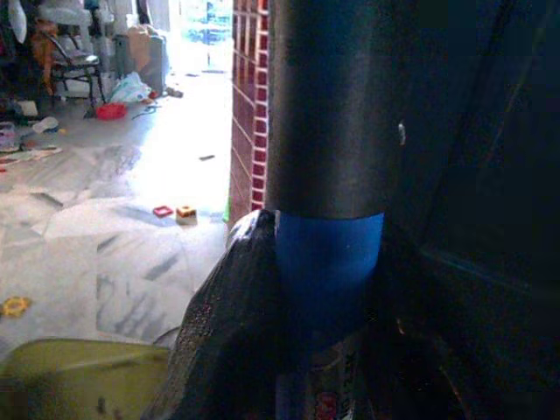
Of the pair the surface at <472, 220> and the surface at <163, 216>, the one farther out is the surface at <163, 216>.
The surface at <499, 273> appears at a camera distance of 0.435 m.
From where the picture was taken, the surface at <262, 285> is about 0.062 m away.
In this photo, of the surface at <438, 174> and the surface at <194, 227>, the one closer to the camera is the surface at <438, 174>.
Seen from the camera, the surface at <386, 15> lies at a depth of 0.053 m.
